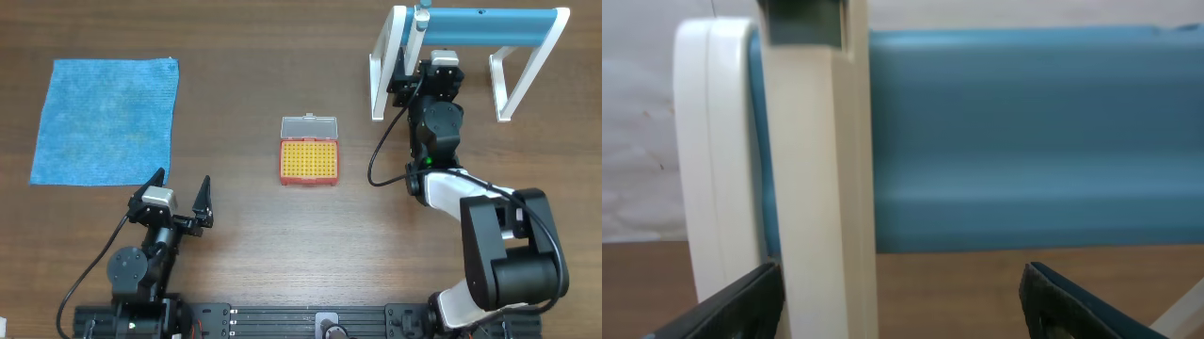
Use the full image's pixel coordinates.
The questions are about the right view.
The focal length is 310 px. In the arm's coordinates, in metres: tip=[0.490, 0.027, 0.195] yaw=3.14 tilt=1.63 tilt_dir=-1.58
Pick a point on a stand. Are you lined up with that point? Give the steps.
Stand: pixel (716, 141)
Going straight down, the gripper lands at: (902, 266)
Offset right in the picture ≈ -0.053 m
Offset up in the picture ≈ 0.006 m
Picture right, in the arm's axes = (cos(yaw), sin(yaw)) = (cos(3.14), sin(3.14)) = (-1.000, 0.002)
Picture up, in the arm's axes = (-sin(yaw), cos(yaw)) = (-0.002, -1.000)
Move = offset right × picture right + offset up × picture up = -0.053 × (-1.000, 0.002) + 0.006 × (-0.002, -1.000) = (0.053, -0.006) m
New position = tip + move = (0.490, 0.027) + (0.053, -0.006) = (0.543, 0.021) m
Distance to move = √(0.053² + (-0.006)²) = 0.053 m
Lined up (within 0.02 m)? 0.053 ≥ 0.02, so no
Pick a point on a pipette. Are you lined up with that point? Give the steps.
Pipette: pixel (823, 179)
Going straight down, the gripper lands at: (902, 266)
Offset right in the picture ≈ -0.018 m
Offset up in the picture ≈ -0.009 m (measured parallel to the ground, though from here the point appears above the landing spot)
Picture right, in the arm's axes = (cos(yaw), sin(yaw)) = (cos(3.14), sin(3.14)) = (-1.000, 0.002)
Picture up, in the arm's axes = (-sin(yaw), cos(yaw)) = (-0.002, -1.000)
Move = offset right × picture right + offset up × picture up = -0.018 × (-1.000, 0.002) + (-0.009) × (-0.002, -1.000) = (0.018, 0.009) m
New position = tip + move = (0.490, 0.027) + (0.018, 0.009) = (0.508, 0.036) m
Distance to move = √(0.018² + 0.009²) = 0.02012 m
Lined up (within 0.02 m)? 0.02012 ≥ 0.02, so no
